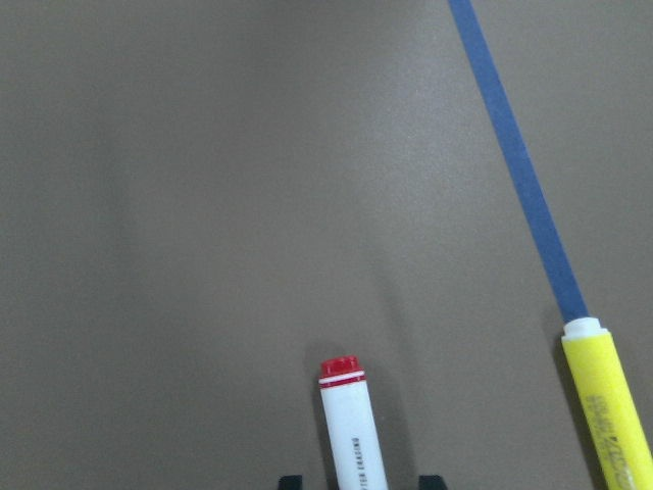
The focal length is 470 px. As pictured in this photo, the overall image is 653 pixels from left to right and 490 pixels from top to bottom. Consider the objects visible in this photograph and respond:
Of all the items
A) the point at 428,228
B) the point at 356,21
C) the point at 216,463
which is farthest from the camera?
the point at 356,21

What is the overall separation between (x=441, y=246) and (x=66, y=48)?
178mm

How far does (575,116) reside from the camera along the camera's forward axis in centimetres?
20.0

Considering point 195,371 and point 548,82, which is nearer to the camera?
point 195,371

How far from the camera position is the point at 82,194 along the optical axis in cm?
18.5

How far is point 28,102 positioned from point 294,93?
0.361 feet

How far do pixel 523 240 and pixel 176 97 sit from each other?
153 mm

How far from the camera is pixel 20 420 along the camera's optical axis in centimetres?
16.3

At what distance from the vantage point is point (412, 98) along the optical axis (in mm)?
200

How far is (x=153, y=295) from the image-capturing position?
0.176 metres

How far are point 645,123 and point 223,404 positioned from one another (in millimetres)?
205

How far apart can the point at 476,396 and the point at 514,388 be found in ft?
0.047

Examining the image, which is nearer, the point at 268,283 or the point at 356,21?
the point at 268,283

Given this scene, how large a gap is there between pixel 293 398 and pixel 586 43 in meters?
0.197

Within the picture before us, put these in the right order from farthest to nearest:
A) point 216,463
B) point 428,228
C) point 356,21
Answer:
1. point 356,21
2. point 428,228
3. point 216,463

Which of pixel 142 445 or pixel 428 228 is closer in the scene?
pixel 142 445

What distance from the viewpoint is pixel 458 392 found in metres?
0.169

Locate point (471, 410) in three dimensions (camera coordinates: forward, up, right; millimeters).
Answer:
(168, -58, 52)

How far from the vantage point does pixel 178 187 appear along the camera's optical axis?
0.187m

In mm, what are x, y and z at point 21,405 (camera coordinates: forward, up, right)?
(164, -55, -106)

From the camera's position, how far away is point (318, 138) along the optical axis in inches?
7.65

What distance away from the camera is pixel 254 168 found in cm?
19.0

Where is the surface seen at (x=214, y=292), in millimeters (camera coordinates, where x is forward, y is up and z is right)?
(177, -17, -42)
